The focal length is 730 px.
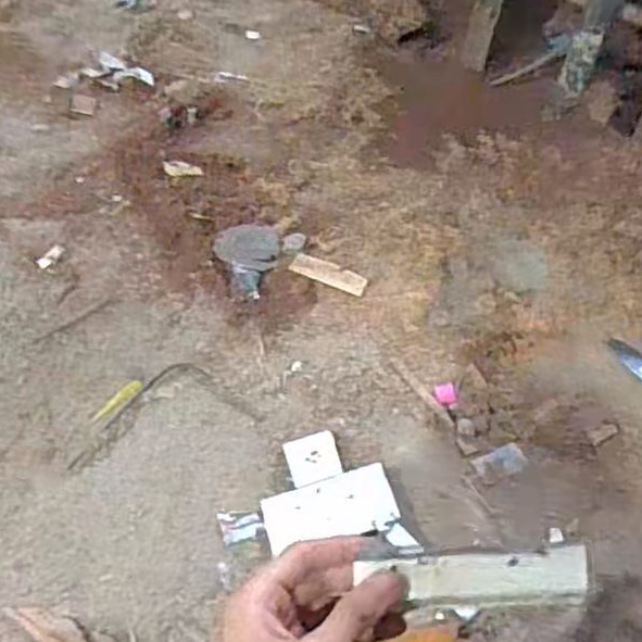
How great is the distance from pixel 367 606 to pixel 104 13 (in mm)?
1099

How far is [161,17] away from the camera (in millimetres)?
1183

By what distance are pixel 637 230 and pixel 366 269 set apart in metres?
0.344

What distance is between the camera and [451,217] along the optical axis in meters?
0.950

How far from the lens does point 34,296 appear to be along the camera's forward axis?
33.40 inches

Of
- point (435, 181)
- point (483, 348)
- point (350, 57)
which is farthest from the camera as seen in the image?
point (350, 57)

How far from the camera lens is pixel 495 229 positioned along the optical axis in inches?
36.90

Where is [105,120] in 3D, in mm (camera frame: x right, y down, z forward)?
(-295, -275, 1013)

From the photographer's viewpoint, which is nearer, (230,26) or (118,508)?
(118,508)

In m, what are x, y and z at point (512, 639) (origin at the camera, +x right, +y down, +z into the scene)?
(0.170, 0.283, 0.640)

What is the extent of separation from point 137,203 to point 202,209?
8.3 centimetres

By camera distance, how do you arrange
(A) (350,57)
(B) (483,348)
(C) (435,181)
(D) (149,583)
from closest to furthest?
(D) (149,583) < (B) (483,348) < (C) (435,181) < (A) (350,57)

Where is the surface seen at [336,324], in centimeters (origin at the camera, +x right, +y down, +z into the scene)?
(1.8, 0.4, 84.3)

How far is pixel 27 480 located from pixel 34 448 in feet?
0.112

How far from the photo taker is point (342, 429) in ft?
2.524

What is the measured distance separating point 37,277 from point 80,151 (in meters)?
0.210

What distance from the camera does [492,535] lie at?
2.275 feet

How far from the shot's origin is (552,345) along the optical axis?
0.817 meters

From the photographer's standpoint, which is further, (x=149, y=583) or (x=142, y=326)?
(x=142, y=326)

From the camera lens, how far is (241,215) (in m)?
0.928

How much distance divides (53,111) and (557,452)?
0.804 meters

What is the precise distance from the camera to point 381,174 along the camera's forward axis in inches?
39.22

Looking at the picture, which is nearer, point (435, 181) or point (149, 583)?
point (149, 583)
